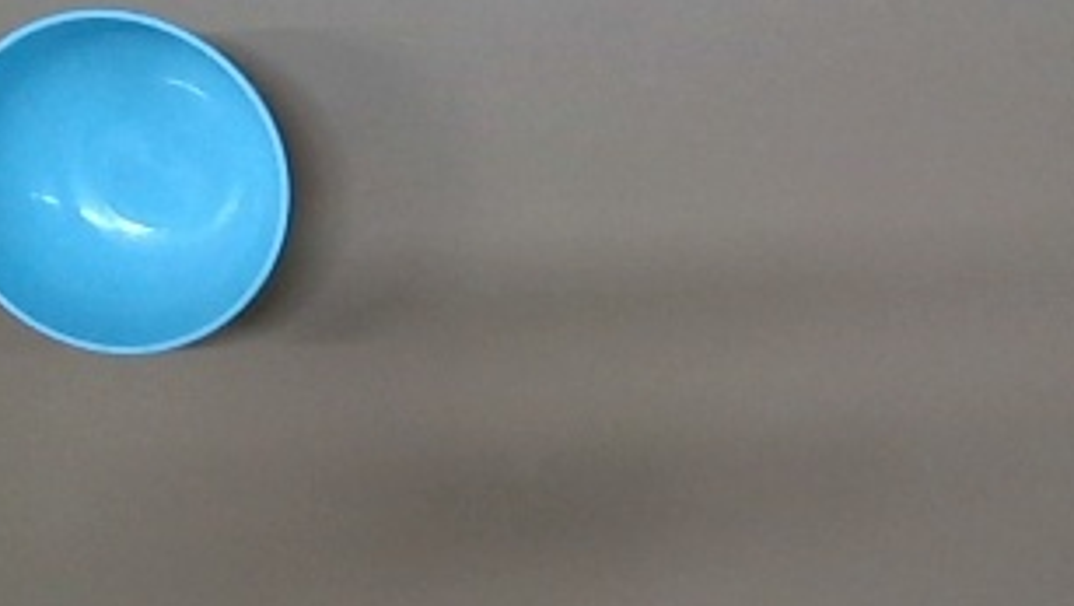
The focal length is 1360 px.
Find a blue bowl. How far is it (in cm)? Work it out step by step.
Position in the image: (110, 166)
Endpoints: (113, 12), (113, 352)
Size in pixels = 352 - 12 = 340 px
Real size ≈ 13.4 cm
Distance from the camera = focal length * real size / size in pixels = 1360 * 13.4 / 340 = 53.6 cm
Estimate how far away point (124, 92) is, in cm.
54.8
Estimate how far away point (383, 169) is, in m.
0.58
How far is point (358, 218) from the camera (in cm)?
58.5
